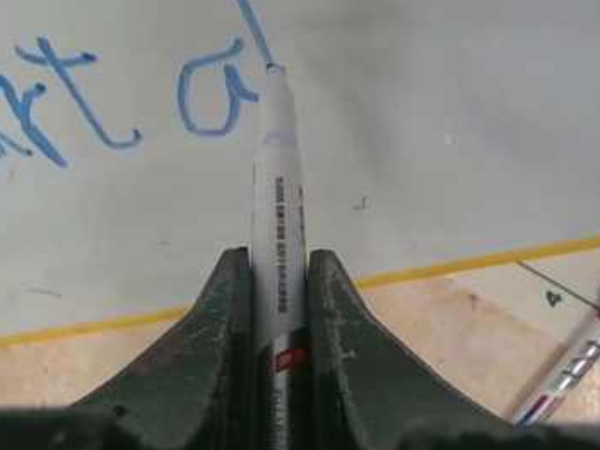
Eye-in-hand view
(1) Camera-to-point [358, 399] range?
Solution: It's about 7.5 centimeters away.
(2) Give an estimate of the distance between point [595, 378] and point [361, 26].
Solution: Somewhere around 18.2 centimeters.
(3) is point [595, 378] further away than 44 centimeters from cam
Answer yes or no.
Solution: No
